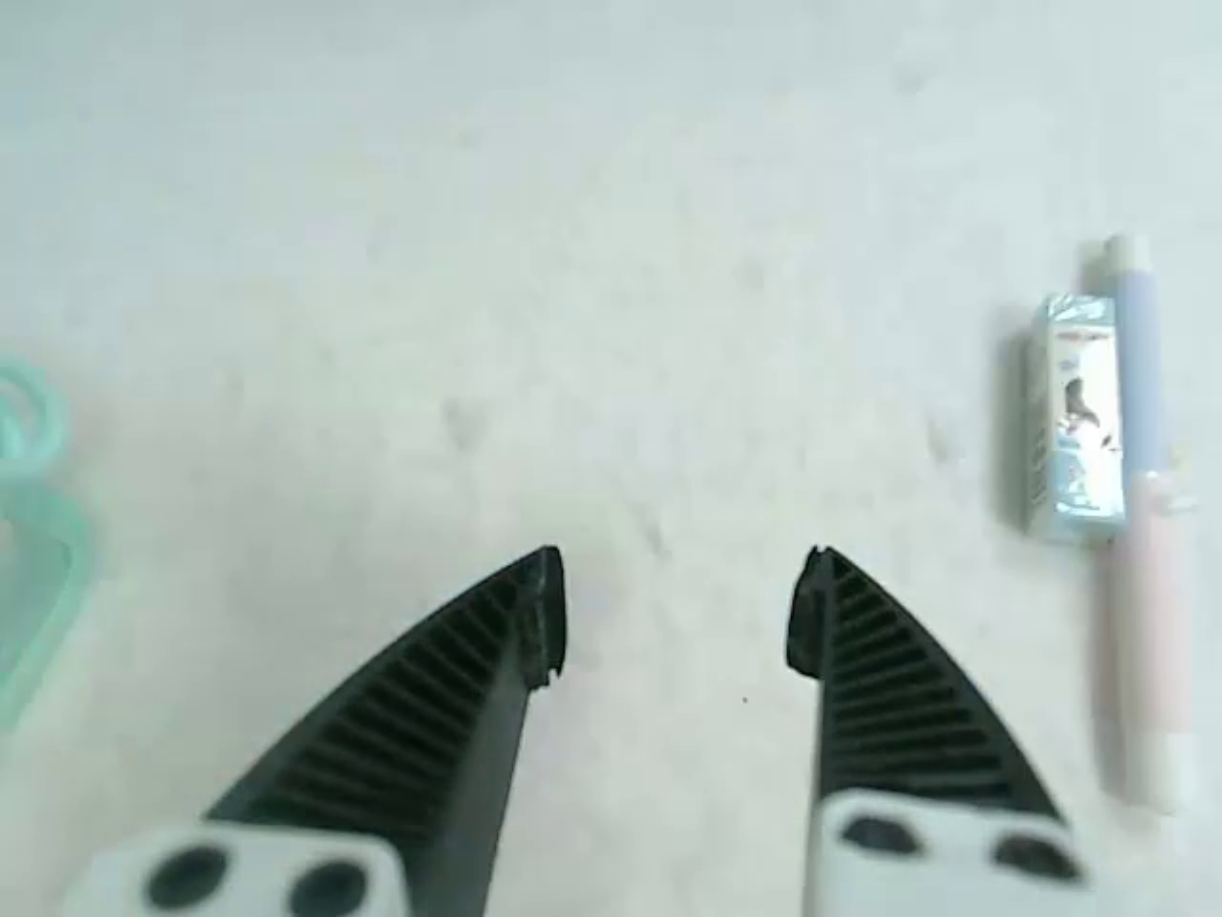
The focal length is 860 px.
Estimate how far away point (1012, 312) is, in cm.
23.5
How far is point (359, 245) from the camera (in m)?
0.27
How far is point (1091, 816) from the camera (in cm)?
17.9
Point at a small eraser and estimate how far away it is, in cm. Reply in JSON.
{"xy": [1075, 476], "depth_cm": 18.7}
